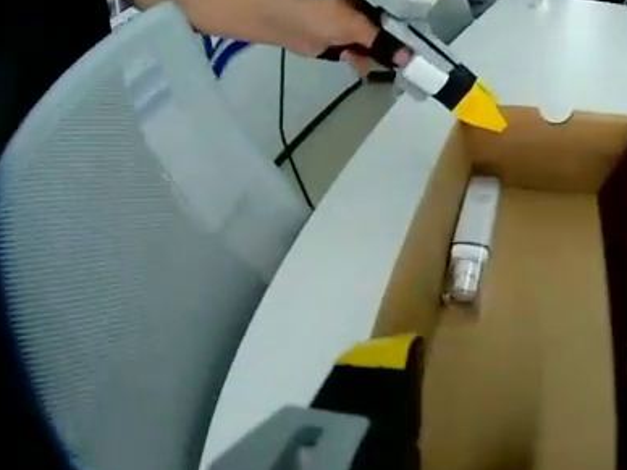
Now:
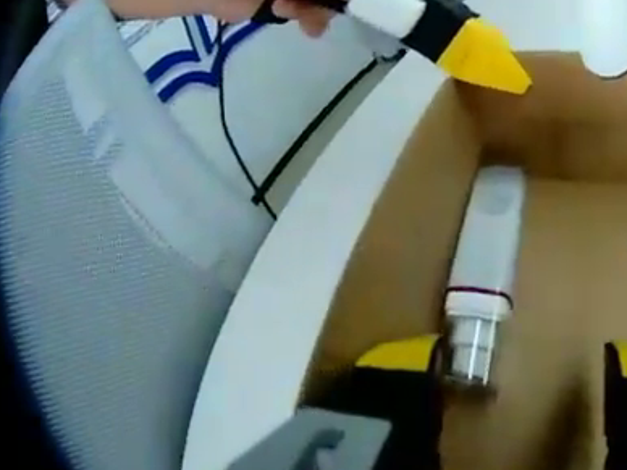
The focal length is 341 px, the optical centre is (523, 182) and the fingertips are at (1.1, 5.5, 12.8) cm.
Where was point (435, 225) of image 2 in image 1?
[445, 210]
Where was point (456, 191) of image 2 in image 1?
[457, 190]
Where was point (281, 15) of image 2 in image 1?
[342, 58]
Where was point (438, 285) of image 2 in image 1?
[446, 244]
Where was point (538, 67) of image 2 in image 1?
[512, 115]
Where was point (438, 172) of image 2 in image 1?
[453, 176]
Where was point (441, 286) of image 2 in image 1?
[448, 244]
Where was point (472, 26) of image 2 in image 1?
[475, 91]
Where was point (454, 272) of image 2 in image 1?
[457, 241]
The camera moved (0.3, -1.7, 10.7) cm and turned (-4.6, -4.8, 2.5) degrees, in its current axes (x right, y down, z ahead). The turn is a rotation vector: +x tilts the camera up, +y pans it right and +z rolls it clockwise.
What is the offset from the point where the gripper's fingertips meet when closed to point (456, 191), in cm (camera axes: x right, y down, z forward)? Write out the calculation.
In image 1: (457, 190)
Lens distortion: small
Without the rotation = (457, 190) rotated by (4.6, 4.8, -2.5) degrees = (486, 165)
Shift in x = 486 - 456 = 30 px
Pixels from centre = 486 - 523 = -37 px
Depth = (focal length * move right - pixels from centre * move ahead) / shift = (341 * 0.3 - (-37) * 10.7) / 30 = (102.3 - (-395.9)) / 30 = 498.2 / 30 = 16.6 cm
Right of the camera = (x - centre x) * depth / focal length = (456 - 523) * 16.6 / 341 = -3.3 cm
Down from the camera = (y - centre y) * depth / focal length = (191 - 182) * 16.6 / 341 = 0.4 cm
Offset = (right, down, depth) - fingertips = (-3.3, 0.4, 16.6) - (1.1, 5.5, 12.8) = (-4.4, -5.1, 3.8) cm
Would the fingertips close on that exact spot? no
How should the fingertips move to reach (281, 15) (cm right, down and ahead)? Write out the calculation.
In image 1: (342, 58)
Lens distortion: too large to triangulate
Depth ~ 13.9 cm
Right of the camera ~ -13.6 cm
Down from the camera ~ -9.5 cm
Offset = (right, down, depth) - fingertips = (-13.6, -9.5, 13.9) - (1.1, 5.5, 12.8) = (-14.7, -15.0, 1.1) cm
Would the fingertips close on that exact spot? no
